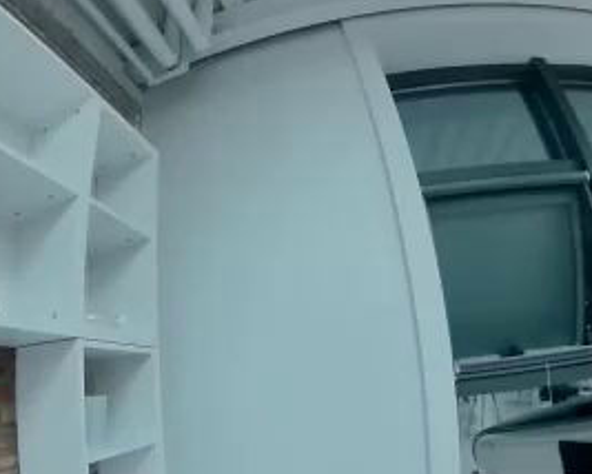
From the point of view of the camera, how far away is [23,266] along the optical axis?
2.113ft

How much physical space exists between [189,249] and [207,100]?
768 millimetres

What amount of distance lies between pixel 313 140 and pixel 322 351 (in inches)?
32.40

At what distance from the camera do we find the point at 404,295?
3.558 ft

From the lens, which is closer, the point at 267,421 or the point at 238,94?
the point at 267,421

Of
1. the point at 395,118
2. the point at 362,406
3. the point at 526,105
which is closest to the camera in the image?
the point at 362,406

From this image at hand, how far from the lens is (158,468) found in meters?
0.675

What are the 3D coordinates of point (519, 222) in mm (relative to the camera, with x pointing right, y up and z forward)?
(1074, 115, 1524)

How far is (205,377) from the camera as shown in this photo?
1086 mm

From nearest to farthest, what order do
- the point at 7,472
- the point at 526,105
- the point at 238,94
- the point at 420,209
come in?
the point at 7,472, the point at 420,209, the point at 238,94, the point at 526,105

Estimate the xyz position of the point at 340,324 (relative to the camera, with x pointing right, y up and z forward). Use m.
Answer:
(0.151, -0.284, 1.079)

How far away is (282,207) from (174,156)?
0.606m

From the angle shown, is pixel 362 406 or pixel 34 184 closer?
pixel 34 184

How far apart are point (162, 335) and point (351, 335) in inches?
28.02

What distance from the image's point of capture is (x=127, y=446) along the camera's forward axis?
600 mm

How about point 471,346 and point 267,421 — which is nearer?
point 267,421

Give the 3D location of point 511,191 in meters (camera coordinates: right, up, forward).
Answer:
(0.999, 0.251, 1.499)

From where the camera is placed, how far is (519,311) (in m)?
1.399

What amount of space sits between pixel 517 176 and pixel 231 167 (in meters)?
1.258

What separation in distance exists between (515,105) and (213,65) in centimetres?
162.2

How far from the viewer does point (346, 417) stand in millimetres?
958

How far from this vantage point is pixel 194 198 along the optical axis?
1.387 meters

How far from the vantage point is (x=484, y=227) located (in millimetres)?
1546
